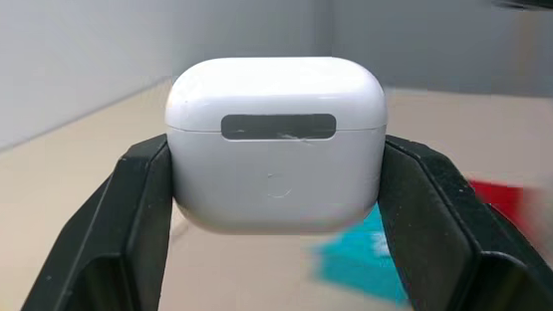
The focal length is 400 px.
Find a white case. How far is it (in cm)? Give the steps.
Position in the image: (276, 142)
Edges: (169, 145), (384, 145)
Size in pixels = 384 - 169 = 215 px
Real size ≈ 4.6 cm
Distance = focal length · real size / size in pixels = 400 · 4.6 / 215 = 8.6 cm
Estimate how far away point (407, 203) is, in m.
0.079
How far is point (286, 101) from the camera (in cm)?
8.1
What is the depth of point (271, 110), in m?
0.081
